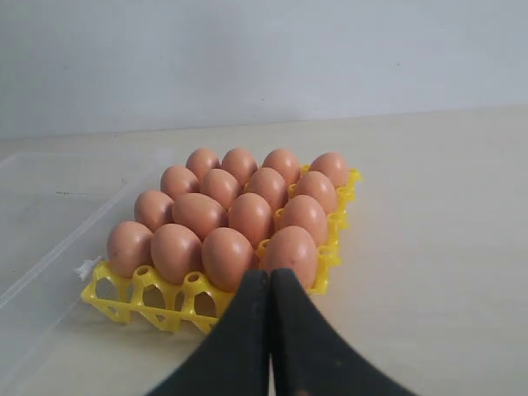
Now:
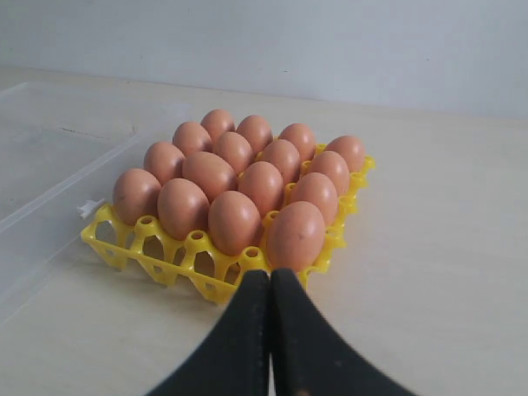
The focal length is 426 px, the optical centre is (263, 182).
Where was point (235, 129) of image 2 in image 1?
[219, 165]
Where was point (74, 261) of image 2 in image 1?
[79, 323]
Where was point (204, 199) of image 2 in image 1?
[195, 240]
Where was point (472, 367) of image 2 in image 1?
[486, 365]
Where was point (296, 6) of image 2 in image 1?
[262, 37]
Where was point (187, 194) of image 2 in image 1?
[178, 238]
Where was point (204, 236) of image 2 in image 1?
[200, 276]
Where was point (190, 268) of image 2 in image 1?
[191, 311]
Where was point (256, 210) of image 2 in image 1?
[247, 242]
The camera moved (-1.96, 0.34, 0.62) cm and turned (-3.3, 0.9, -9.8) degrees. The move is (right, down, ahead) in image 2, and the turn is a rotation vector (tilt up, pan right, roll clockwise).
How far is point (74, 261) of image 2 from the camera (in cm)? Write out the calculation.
Match in image 1: (79, 323)
Lens distortion: small
Corrected for the turn = (79, 323) rotated by (3.3, -0.9, 9.8) degrees = (55, 264)
Disparity in x = 55 - 74 = -19 px
Pixels from centre = 55 - 263 = -208 px
Depth = (focal length * move right - pixels from centre * move ahead) / disparity = (426 * (-1.96) - (-208) * 0.62) / (-19) = (-834.96 - (-128.96)) / (-19) = -706 / (-19) = 37.2 cm
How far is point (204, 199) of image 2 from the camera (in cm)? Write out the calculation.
Match in image 1: (195, 240)
Lens distortion: small
Corrected for the turn = (195, 240) rotated by (3.3, -0.9, 9.8) degrees = (182, 202)
Disparity in x = 182 - 204 = -22 px
Pixels from centre = 182 - 263 = -81 px
Depth = (focal length * move right - pixels from centre * move ahead) / disparity = (426 * (-1.96) - (-81) * 0.62) / (-22) = (-834.96 - (-50.22)) / (-22) = -784.74 / (-22) = 35.7 cm
